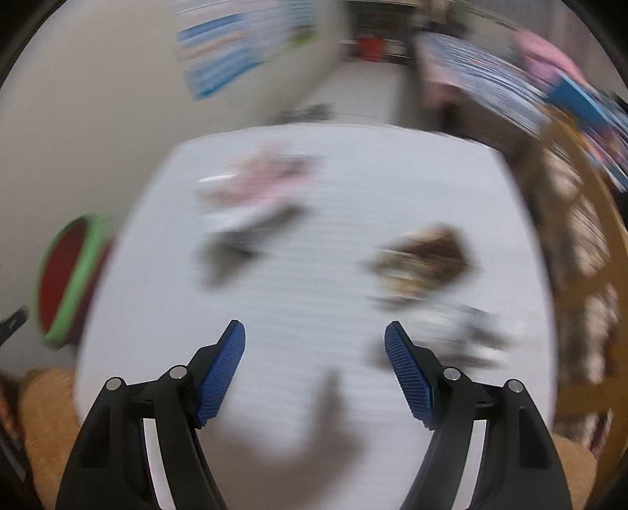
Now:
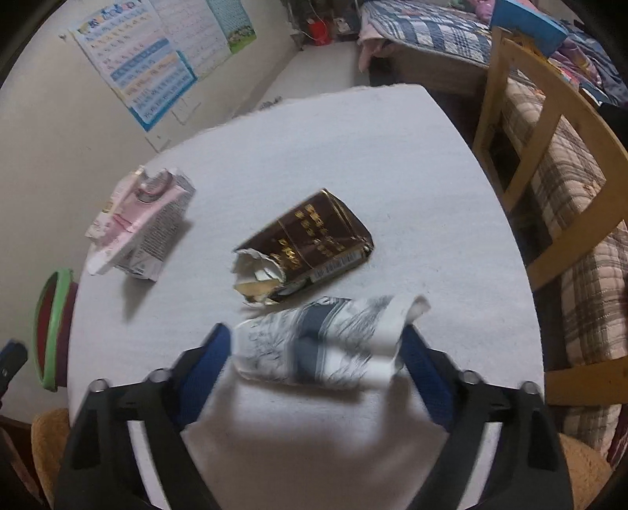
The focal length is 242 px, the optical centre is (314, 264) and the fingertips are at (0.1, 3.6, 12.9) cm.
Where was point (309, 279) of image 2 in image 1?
[440, 285]
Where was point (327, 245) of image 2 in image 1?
[456, 264]
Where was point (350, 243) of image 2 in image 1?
[466, 265]
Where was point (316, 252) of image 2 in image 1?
[449, 267]
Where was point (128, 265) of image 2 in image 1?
[243, 234]
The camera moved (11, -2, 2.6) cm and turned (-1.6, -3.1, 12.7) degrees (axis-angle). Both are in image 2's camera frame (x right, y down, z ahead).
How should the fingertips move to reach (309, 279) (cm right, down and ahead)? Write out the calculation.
In image 1: (440, 285)
Lens distortion: too large to triangulate
Depth by eye ≈ 14.2 cm
Right of the camera = (x − centre x) × depth ÷ focal length = (309 − 314) × 14.2 ÷ 242 = -0.3 cm
Down from the camera = (y − centre y) × depth ÷ focal length = (279 − 264) × 14.2 ÷ 242 = 0.9 cm
Offset = (right, down, depth) − fingertips = (-0.3, 0.9, 14.2) − (0.1, 3.6, 12.9) = (-0.4, -2.7, 1.3) cm
If I closed now, would that point be between the fingertips? no
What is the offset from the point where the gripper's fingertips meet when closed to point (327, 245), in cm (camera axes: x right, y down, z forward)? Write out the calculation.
In image 1: (456, 264)
Lens distortion: too large to triangulate
Depth by eye ≈ 14.7 cm
Right of the camera = (x − centre x) × depth ÷ focal length = (327 − 314) × 14.7 ÷ 242 = 0.8 cm
Down from the camera = (y − centre y) × depth ÷ focal length = (245 − 264) × 14.7 ÷ 242 = -1.2 cm
Offset = (right, down, depth) − fingertips = (0.8, -1.2, 14.7) − (0.1, 3.6, 12.9) = (0.7, -4.8, 1.8) cm
If I closed now, would that point be between the fingertips? no
